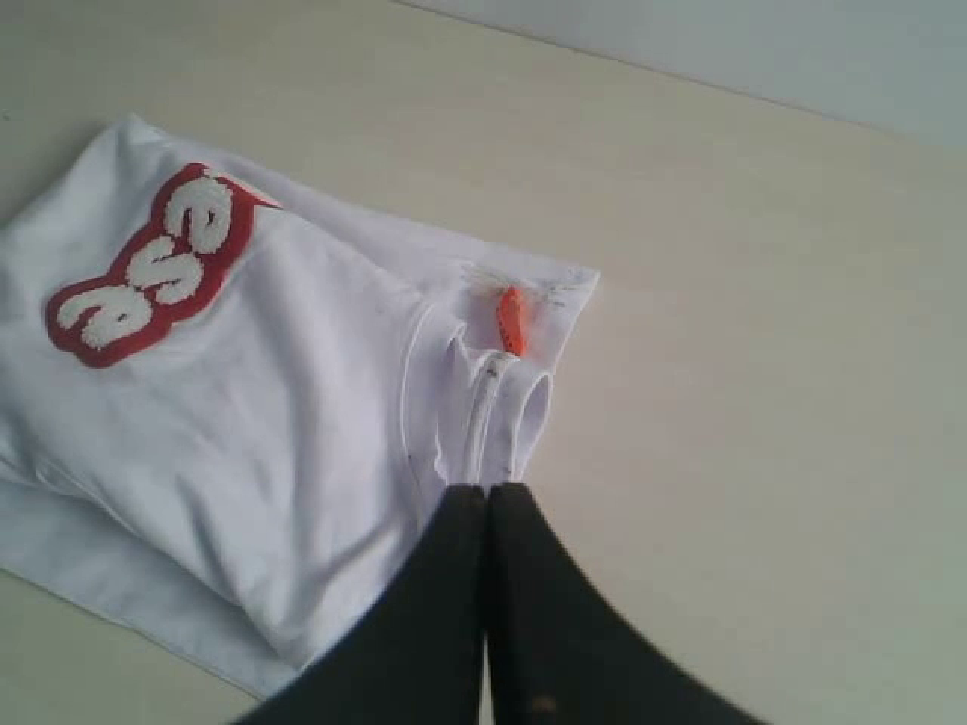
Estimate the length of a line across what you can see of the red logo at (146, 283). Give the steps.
Physical size ≈ 11.9 cm
Edge pixels: (75, 354), (242, 188)
Size in the image = √((242 - 75)² + (354 - 188)²) = 235 px
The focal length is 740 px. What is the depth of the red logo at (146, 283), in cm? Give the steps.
Depth = focal length × physical size / size in the image = 740 × 11.9 / 235 = 37.5 cm
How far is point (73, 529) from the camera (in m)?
0.34
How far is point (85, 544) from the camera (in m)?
0.34
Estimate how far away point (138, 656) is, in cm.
31.2
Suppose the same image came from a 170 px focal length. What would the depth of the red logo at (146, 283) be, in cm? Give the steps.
Depth = focal length × physical size / size in the image = 170 × 11.9 / 235 = 8.6 cm
